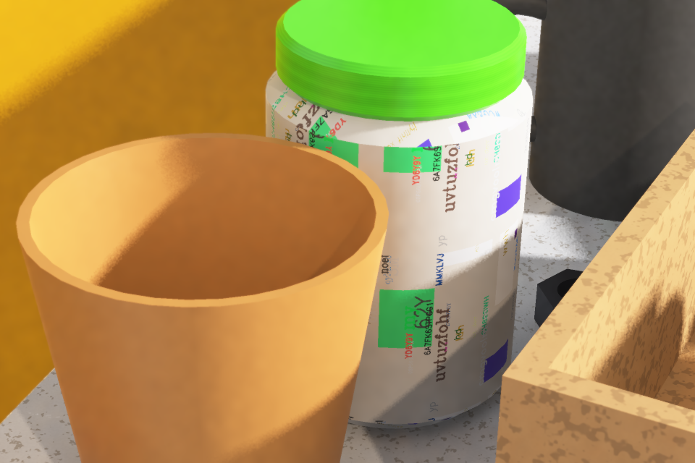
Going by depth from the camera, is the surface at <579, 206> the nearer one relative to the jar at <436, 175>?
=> No.
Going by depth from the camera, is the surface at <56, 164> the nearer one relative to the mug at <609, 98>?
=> No.
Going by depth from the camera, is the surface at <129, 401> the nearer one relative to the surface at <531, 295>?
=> Yes.
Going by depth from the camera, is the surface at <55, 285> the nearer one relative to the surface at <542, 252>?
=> Yes.
